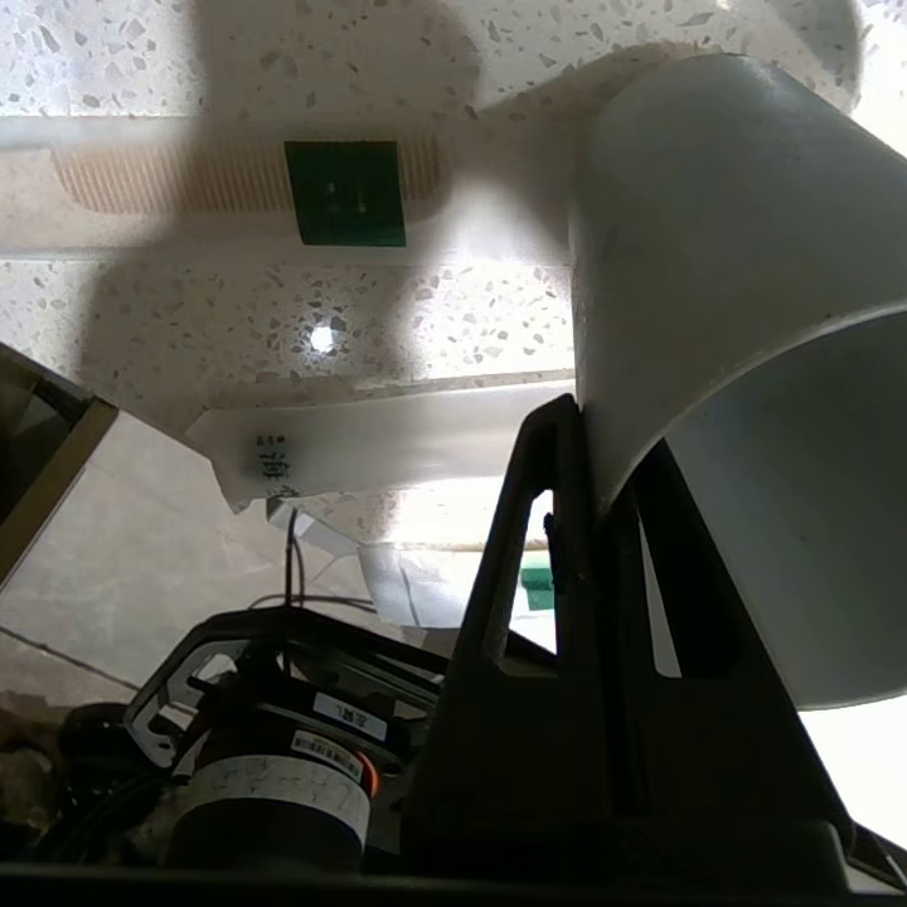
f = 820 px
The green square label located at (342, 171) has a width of 0.028 meters.
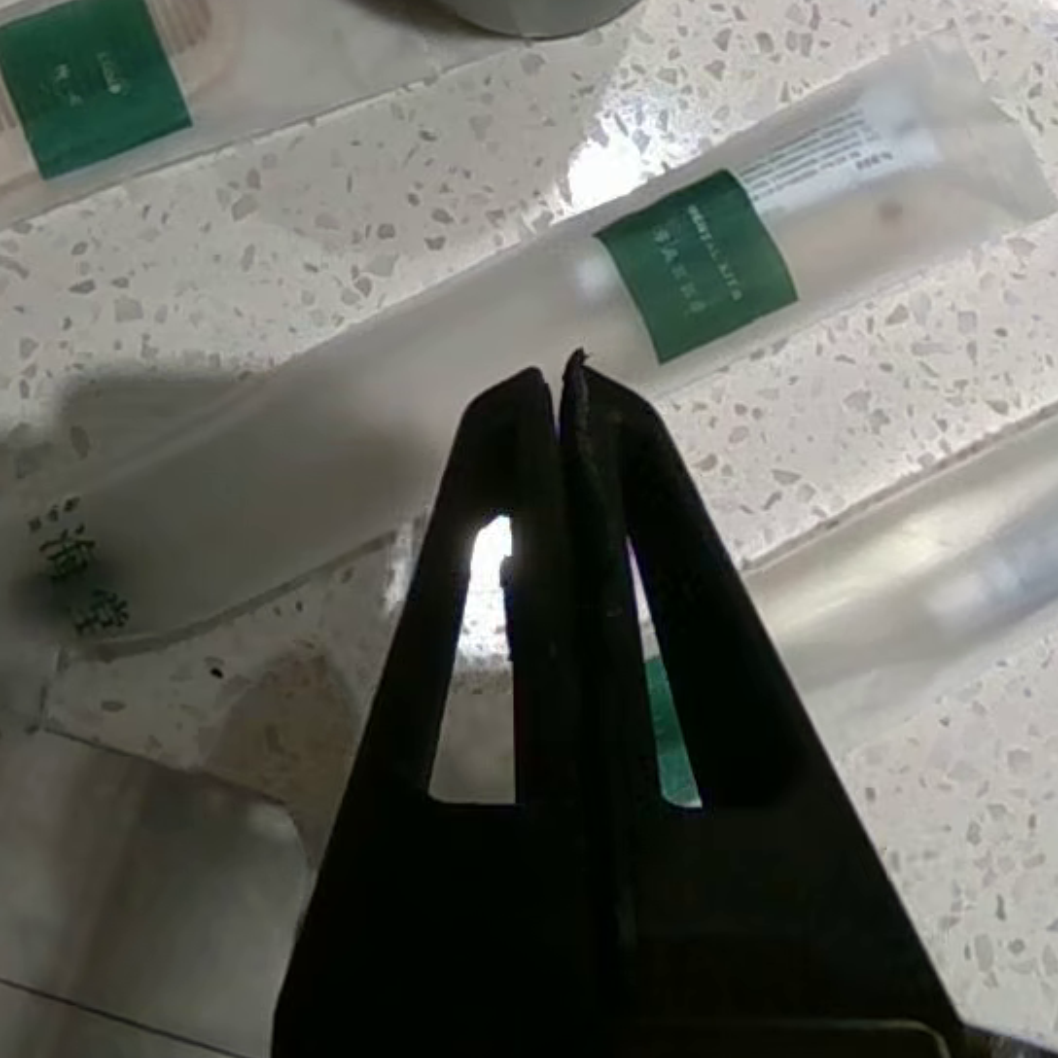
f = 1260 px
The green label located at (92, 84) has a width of 0.028 meters.
